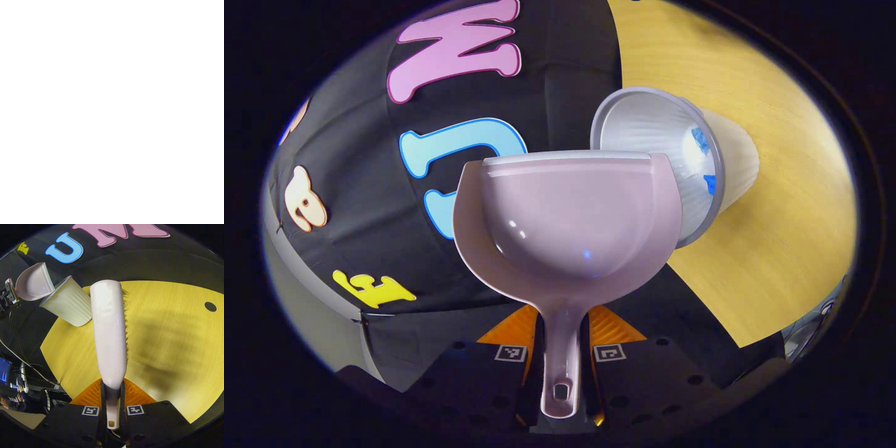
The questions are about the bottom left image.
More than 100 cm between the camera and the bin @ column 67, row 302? no
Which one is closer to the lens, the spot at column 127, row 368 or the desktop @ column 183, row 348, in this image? desktop @ column 183, row 348
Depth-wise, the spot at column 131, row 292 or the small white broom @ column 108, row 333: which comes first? small white broom @ column 108, row 333
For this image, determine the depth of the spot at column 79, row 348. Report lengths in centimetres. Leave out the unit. 46.2
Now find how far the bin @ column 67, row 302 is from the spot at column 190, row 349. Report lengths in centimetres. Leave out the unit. 52.6
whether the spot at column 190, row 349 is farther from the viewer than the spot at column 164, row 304 no
